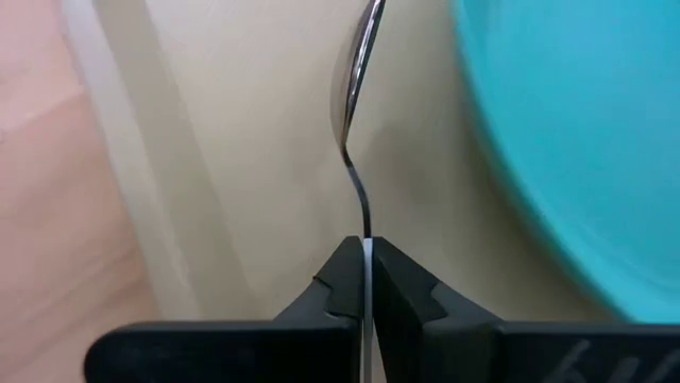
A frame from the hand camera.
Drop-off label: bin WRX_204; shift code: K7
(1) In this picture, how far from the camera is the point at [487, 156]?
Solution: The camera is 5.4 inches from the point at [487, 156].
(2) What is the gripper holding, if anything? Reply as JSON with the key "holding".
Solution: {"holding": "spoon"}
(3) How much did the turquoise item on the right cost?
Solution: Can't tell from the photo.
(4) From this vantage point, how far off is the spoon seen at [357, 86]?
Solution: That's 5.5 inches.
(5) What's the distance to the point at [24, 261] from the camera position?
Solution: 4.6 inches.
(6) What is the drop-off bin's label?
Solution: The drop-off bin's label is WRX_204.
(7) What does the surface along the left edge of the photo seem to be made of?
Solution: It seems to be made of wood.
